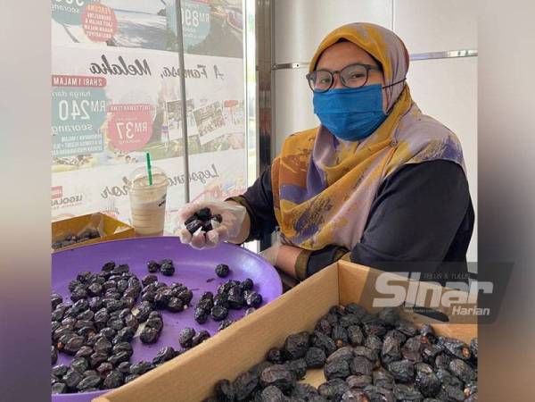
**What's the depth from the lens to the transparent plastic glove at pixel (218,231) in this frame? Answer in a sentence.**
I'd estimate 135 centimetres.

